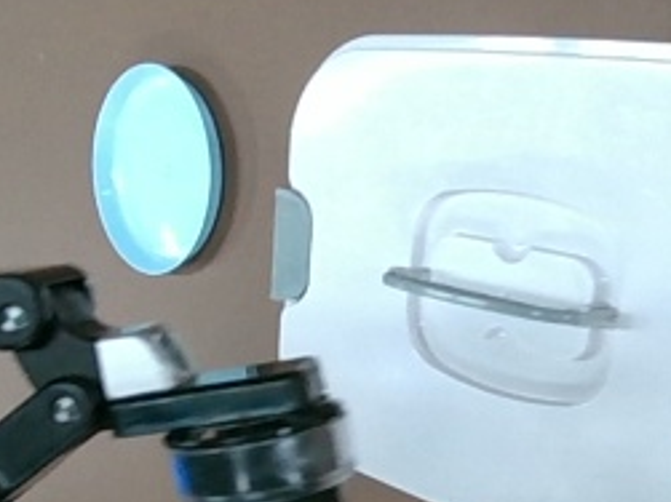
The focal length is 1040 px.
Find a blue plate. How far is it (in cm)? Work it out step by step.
Location: (156, 140)
Edges: (157, 65), (157, 273)
Span in the image = 273 − 65 = 208 px
Physical span ≈ 18.0 cm
Depth = focal length × physical span ÷ span in the image = 1040 × 18.0 ÷ 208 = 90.0 cm
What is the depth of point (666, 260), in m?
0.438
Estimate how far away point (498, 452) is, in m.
0.508
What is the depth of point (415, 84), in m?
0.515
